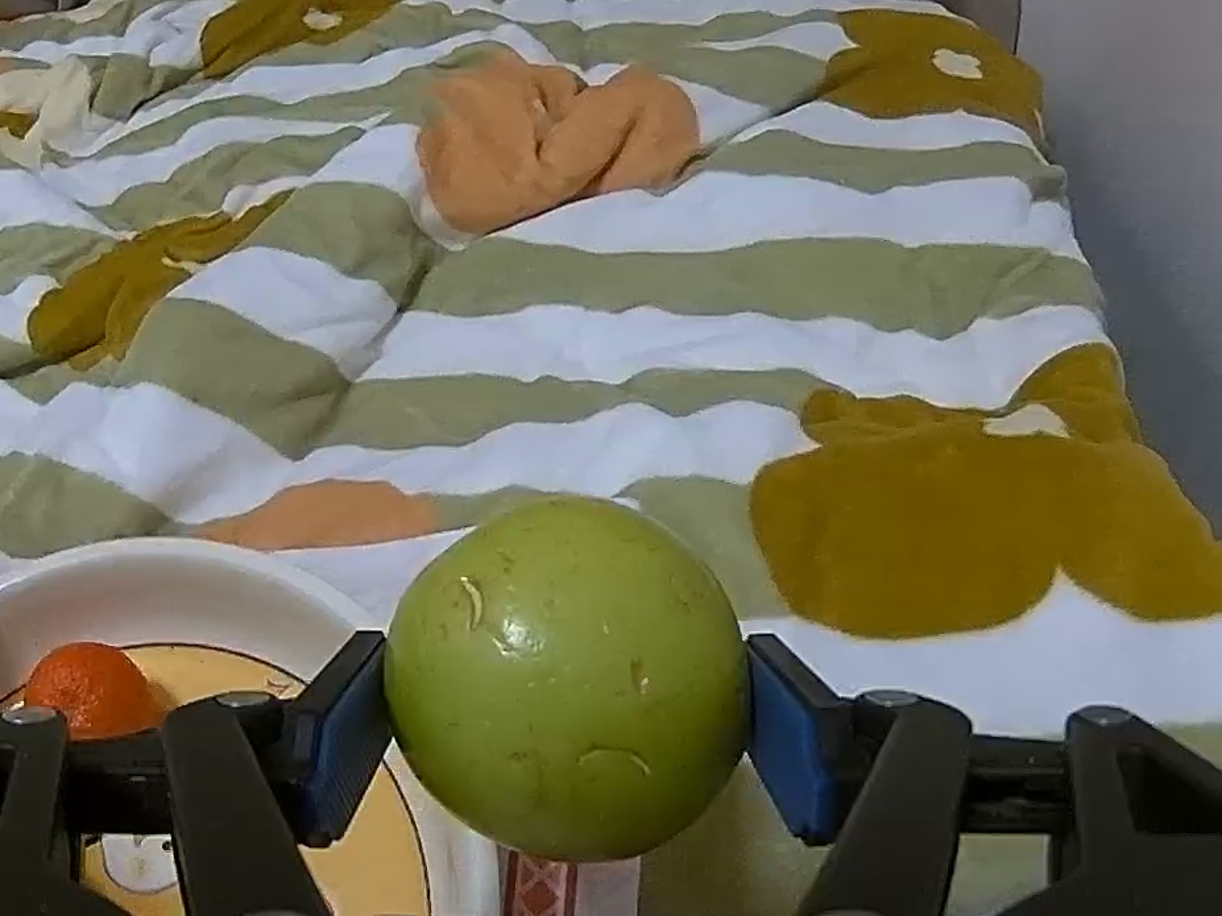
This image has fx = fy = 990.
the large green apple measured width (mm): 46
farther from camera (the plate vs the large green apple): plate
